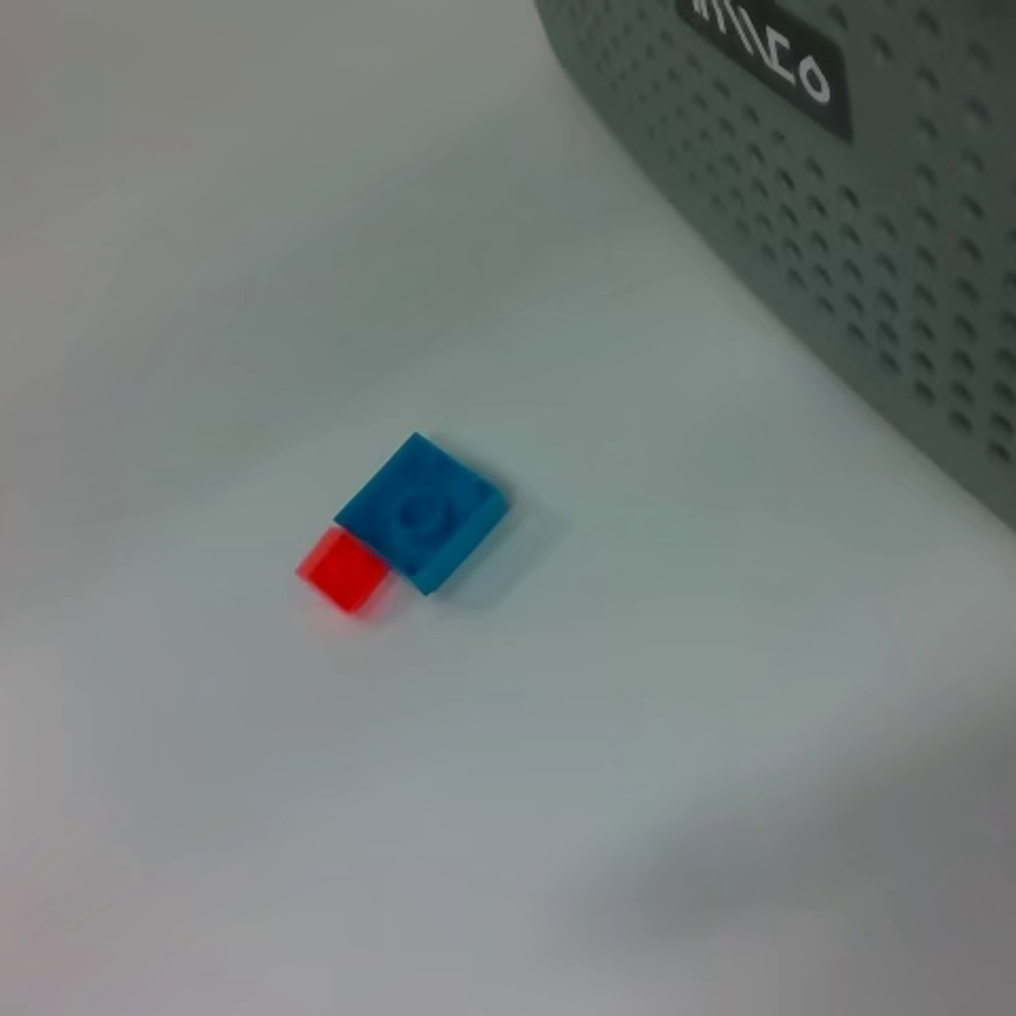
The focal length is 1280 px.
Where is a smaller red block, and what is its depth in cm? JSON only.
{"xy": [346, 568], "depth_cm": 32.4}
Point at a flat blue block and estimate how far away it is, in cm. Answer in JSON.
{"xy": [422, 511], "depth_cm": 32.6}
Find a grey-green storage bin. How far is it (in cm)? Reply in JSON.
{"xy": [976, 278], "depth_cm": 21.9}
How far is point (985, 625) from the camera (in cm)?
27.6
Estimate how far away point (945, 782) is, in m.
0.26
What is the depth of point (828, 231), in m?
0.26
